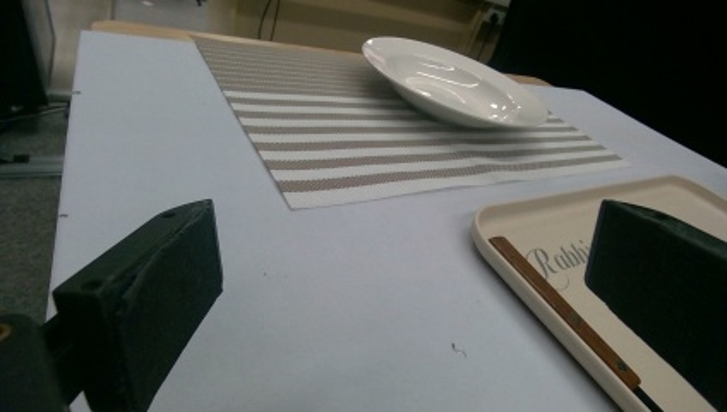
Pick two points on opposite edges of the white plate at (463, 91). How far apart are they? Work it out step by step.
True size ≈ 19.5 cm
Opposite edges: (362, 51), (540, 123)
Apparent size = √((540 − 362)² + (123 − 51)²) = 192 px
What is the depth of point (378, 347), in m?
0.162
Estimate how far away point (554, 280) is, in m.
0.229
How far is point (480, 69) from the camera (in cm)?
48.1
